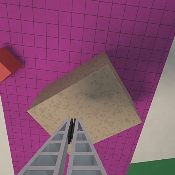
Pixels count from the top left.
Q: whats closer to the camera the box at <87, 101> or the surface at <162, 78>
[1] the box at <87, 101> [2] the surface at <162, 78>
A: 1
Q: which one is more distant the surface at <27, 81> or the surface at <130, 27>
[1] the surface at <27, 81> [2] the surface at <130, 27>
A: 1
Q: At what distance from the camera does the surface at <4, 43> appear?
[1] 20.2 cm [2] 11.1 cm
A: 1
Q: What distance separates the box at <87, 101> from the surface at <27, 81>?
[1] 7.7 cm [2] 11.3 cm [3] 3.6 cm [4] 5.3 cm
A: 2
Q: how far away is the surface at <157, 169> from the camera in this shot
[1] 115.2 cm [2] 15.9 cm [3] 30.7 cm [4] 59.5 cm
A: 4
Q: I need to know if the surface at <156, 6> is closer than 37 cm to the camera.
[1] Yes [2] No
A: 1
